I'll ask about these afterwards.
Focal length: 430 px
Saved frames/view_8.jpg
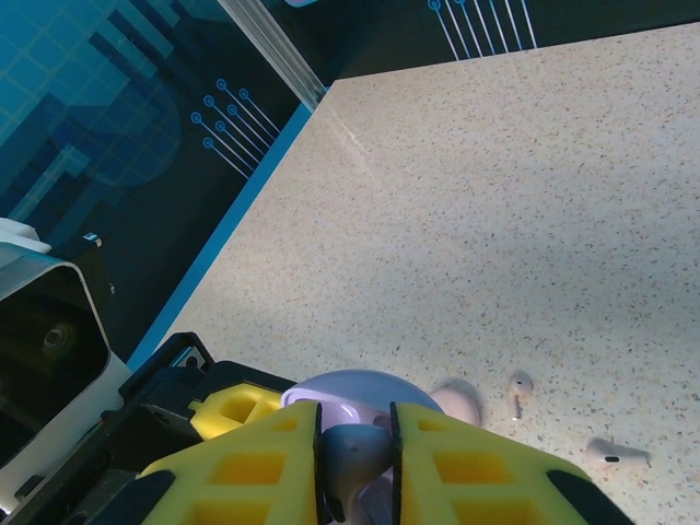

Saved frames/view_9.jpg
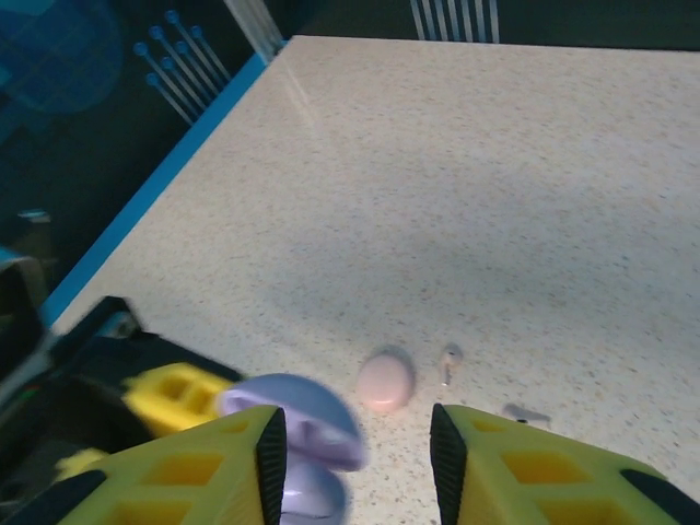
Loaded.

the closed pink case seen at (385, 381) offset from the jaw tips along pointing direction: 21.1 centimeters.
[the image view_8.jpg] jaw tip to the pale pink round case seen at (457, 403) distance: 25.9 centimeters.
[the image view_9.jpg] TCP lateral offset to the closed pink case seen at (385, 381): 2.6 centimeters to the right.
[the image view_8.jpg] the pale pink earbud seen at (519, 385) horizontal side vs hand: Right.
